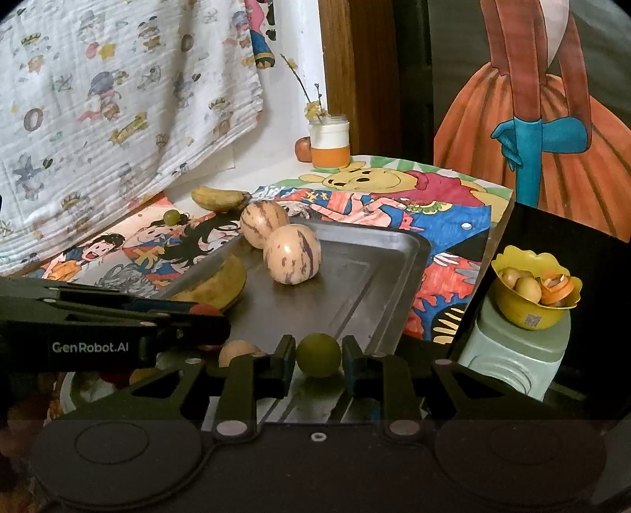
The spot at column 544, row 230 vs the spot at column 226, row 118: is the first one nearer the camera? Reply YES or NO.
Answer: NO
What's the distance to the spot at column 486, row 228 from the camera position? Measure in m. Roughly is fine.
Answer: 0.26m
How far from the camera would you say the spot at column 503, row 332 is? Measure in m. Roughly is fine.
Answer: 0.51m
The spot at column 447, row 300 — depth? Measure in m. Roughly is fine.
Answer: 0.21m
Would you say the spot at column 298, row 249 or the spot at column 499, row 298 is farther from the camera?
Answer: The spot at column 499, row 298
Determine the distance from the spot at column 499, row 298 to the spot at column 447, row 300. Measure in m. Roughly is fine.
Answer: 0.40m
